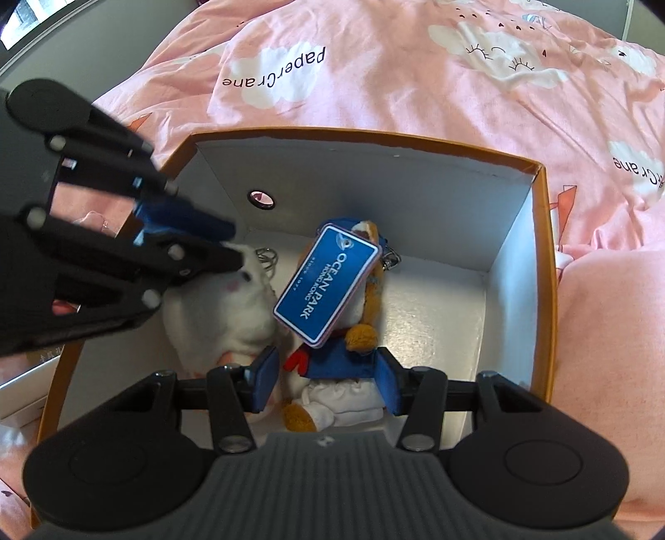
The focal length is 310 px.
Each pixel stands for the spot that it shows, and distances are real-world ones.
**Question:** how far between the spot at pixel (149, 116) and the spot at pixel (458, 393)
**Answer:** 47.4 cm

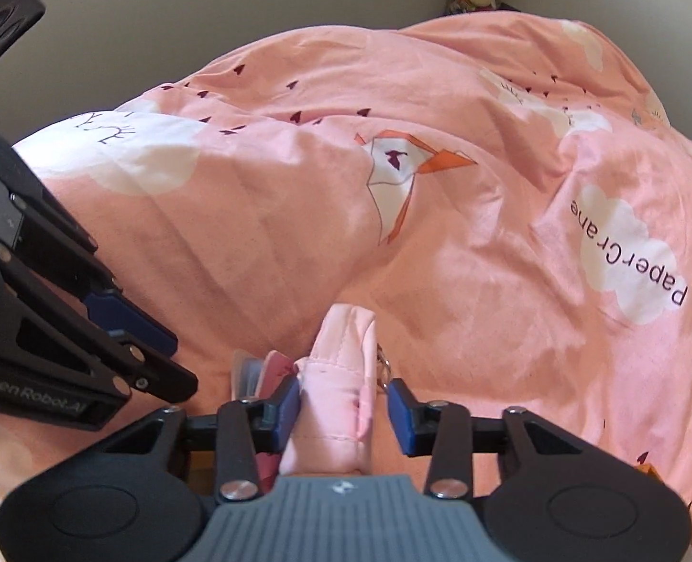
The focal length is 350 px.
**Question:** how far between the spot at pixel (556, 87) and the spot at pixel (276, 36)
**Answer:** 46.7 cm

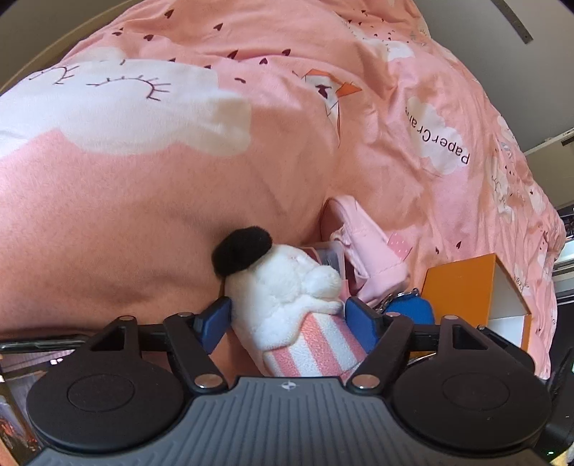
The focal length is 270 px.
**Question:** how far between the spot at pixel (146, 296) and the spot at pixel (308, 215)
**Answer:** 16.9 cm

